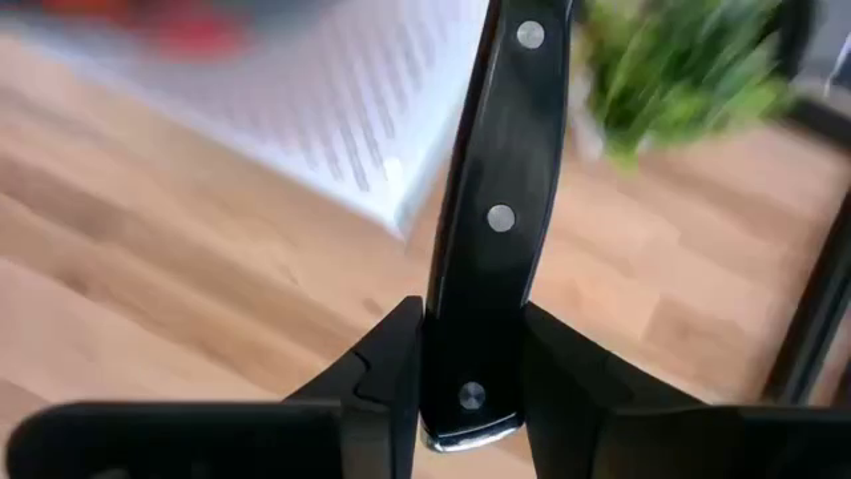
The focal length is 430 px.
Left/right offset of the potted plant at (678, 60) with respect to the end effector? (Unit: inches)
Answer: My estimate is 5.1 in to the right.
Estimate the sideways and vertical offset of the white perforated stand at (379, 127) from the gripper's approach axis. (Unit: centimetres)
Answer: Go 3.7 cm to the left and 3.1 cm up.
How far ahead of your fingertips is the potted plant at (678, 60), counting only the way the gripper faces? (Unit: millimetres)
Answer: I'd say 164 mm.
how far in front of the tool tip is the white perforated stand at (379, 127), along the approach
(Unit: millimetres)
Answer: 151 mm from the fingertips.
